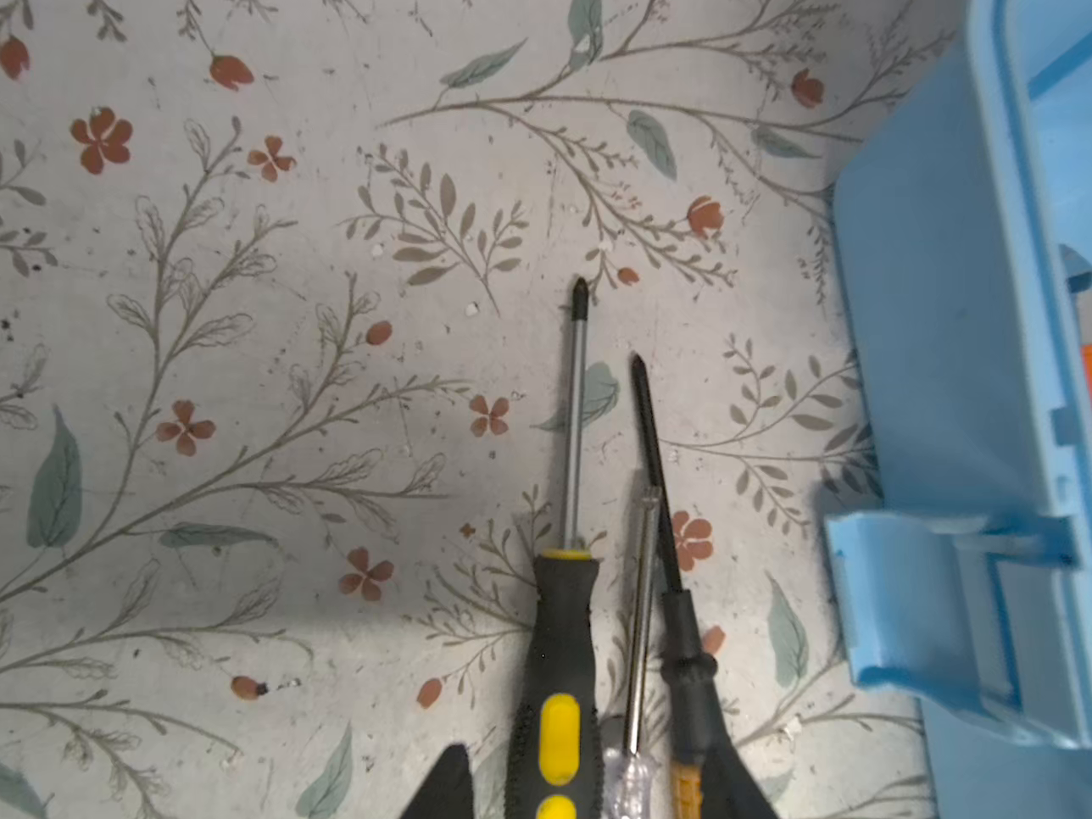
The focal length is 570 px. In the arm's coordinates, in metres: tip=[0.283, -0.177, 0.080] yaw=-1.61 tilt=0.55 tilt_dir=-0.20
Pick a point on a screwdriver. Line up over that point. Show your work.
Screwdriver: at (552, 780)
Going straight down, the gripper lands at: (558, 678)
Offset right in the picture: about -0.002 m
Offset up in the picture: about -0.021 m
Picture right, in the arm's axes = (cos(yaw), sin(yaw)) = (cos(-1.61), sin(-1.61)) = (-0.039, -0.999)
Picture up, in the arm's axes = (-sin(yaw), cos(yaw)) = (0.999, -0.039)
Move = offset right * picture right + offset up * picture up = -0.002 * (-0.039, -0.999) + (-0.021) * (0.999, -0.039) = (-0.021, 0.003) m
Goal = tip + move = (0.283, -0.177) + (-0.021, 0.003) = (0.262, -0.174) m
Distance to move = sqrt((-0.021)^2 + 0.003^2) = 0.021 m
Lined up to begin with (within 0.02 m)? 0.021 >= 0.02, so no
